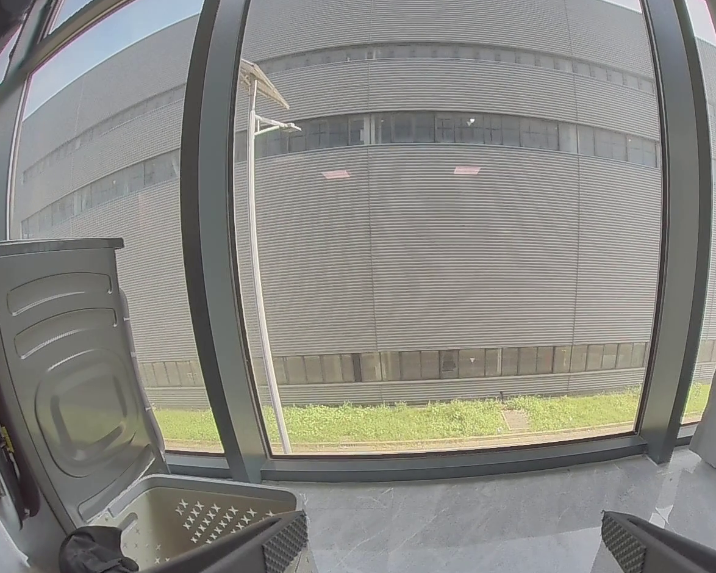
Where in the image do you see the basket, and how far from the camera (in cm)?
(213, 521), 50 cm
